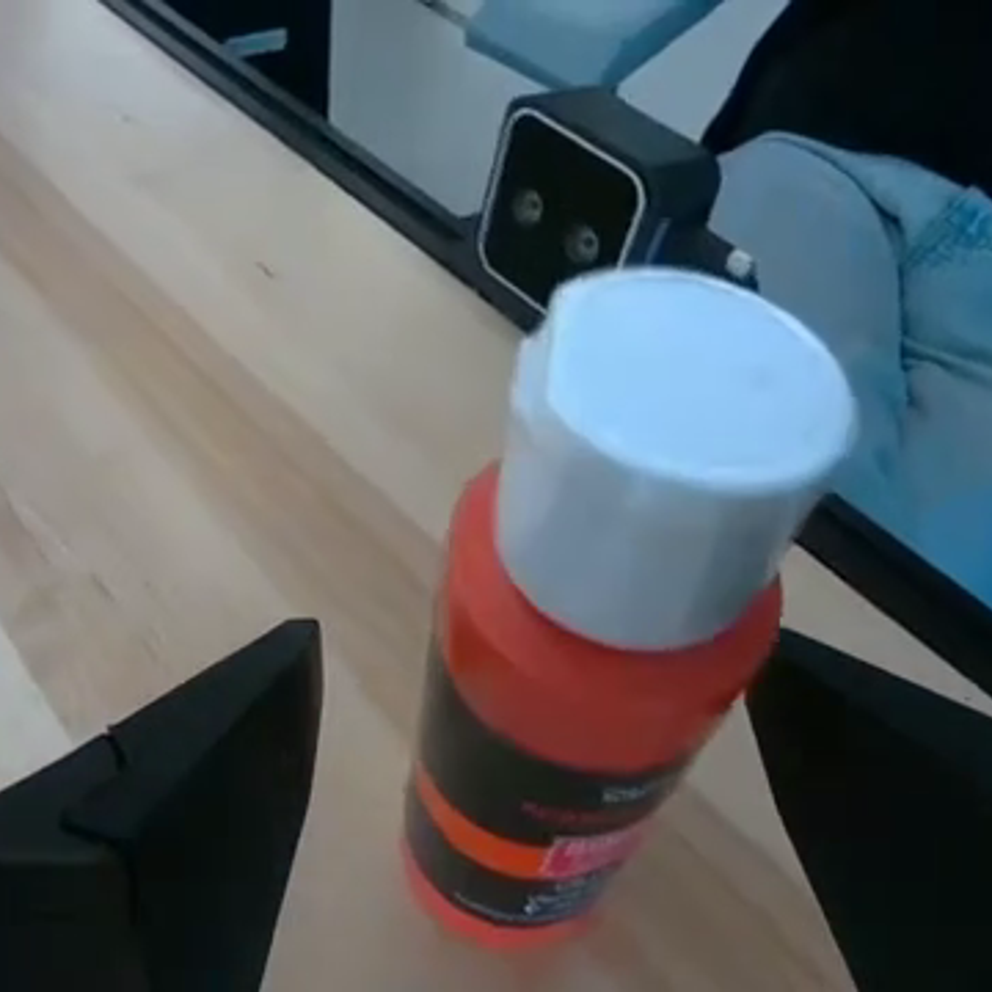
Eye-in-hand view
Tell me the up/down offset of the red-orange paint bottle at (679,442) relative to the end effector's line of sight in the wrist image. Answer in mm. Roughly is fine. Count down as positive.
-37

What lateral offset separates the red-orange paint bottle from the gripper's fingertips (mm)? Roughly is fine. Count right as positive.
+6

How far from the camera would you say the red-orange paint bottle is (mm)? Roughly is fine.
65

